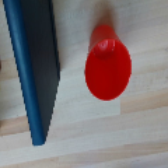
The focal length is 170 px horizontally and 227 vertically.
- Would pixel (70, 126) be more than 13 inches from the camera in this shot?
- yes
- depth check: pixel (36, 123) vs pixel (55, 144), which is farther
Tell me briefly.
- Pixel (55, 144), by depth.
- Has pixel (158, 115) got more than 25 inches of space between it and the camera?
- no
- Camera distance of pixel (70, 136)? Tell me briefly.
- 17 inches.
